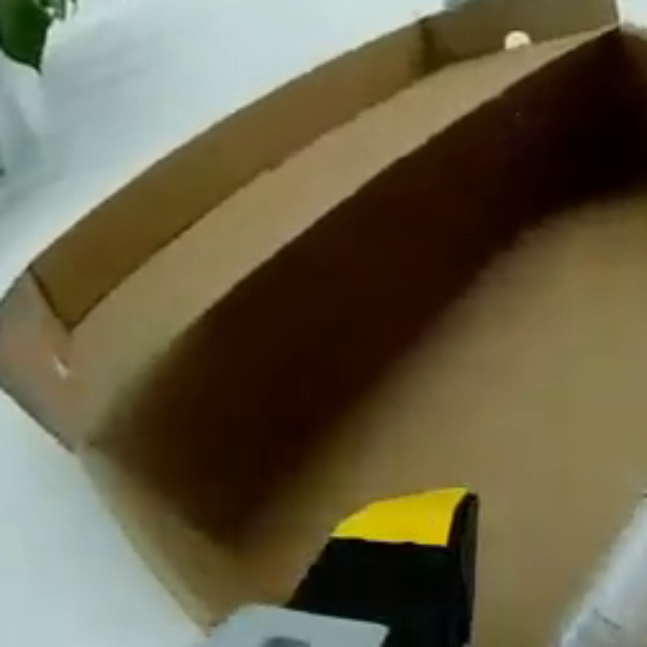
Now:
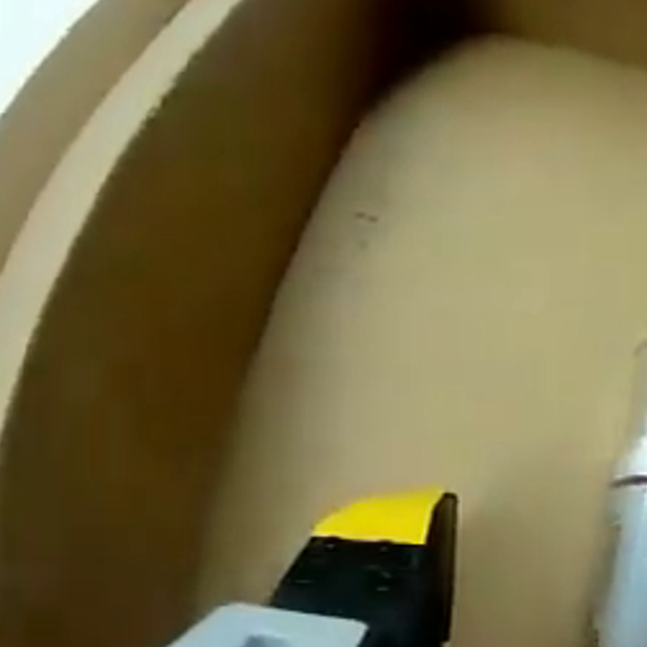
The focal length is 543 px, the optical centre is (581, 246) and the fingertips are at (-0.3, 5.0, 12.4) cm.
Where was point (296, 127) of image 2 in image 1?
[480, 216]
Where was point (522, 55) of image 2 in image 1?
out of view
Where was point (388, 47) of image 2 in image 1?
[570, 170]
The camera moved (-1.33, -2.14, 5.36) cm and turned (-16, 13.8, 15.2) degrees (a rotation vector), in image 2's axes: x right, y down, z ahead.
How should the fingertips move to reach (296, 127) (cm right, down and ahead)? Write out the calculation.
In image 1: (480, 216)
Lens distortion: too large to triangulate
Estimated depth ≈ 15.2 cm
Right of the camera ≈ -9.0 cm
Down from the camera ≈ -3.8 cm
Offset = (right, down, depth) - fingertips = (-9.0, -3.8, 15.2) - (-0.3, 5.0, 12.4) = (-8.7, -8.8, 2.8) cm
Between the fingers? no
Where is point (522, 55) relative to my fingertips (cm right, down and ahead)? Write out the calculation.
In image 1: out of view, so can't triangulate
Estimated depth ≈ 23.1 cm
Right of the camera ≈ -2.6 cm
Down from the camera ≈ -8.6 cm
Offset = (right, down, depth) - fingertips = (-2.6, -8.6, 23.1) - (-0.3, 5.0, 12.4) = (-2.3, -13.6, 10.7) cm
Between the fingers? no
